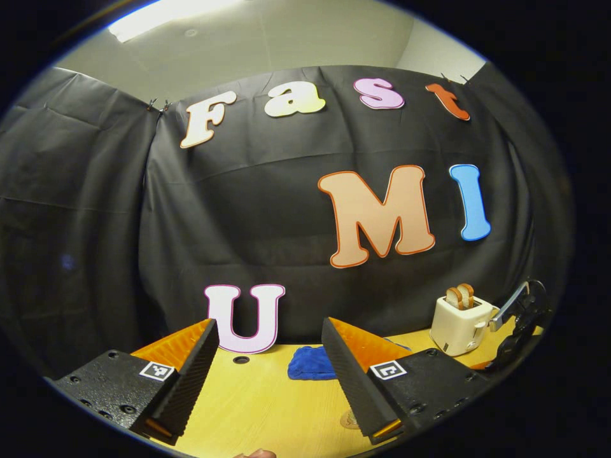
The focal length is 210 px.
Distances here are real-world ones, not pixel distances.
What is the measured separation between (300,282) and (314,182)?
0.35 m

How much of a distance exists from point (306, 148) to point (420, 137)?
17.04 inches

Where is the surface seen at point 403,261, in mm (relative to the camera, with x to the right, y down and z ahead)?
(309, 112, 579)

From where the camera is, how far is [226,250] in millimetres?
633

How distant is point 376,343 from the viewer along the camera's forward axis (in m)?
0.10

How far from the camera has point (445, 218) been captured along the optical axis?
56.7 centimetres

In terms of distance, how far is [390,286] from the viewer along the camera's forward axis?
58.4 cm

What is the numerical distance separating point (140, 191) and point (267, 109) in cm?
70.8

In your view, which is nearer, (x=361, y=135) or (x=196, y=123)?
(x=361, y=135)

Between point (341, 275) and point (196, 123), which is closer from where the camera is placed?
point (341, 275)

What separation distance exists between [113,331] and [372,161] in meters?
1.18

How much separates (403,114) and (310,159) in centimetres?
45.4

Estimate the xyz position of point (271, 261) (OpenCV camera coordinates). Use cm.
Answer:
(-10.4, 11.6, 61.7)

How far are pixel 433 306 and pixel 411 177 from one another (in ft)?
1.65

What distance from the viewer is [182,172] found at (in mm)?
687

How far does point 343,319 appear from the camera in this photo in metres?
0.60

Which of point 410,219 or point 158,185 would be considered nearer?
point 410,219

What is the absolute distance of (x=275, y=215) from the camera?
2.019 feet

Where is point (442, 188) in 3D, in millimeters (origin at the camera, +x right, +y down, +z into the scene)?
(472, -153, 567)

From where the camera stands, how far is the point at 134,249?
2.089 feet

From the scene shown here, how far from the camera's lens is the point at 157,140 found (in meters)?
0.76
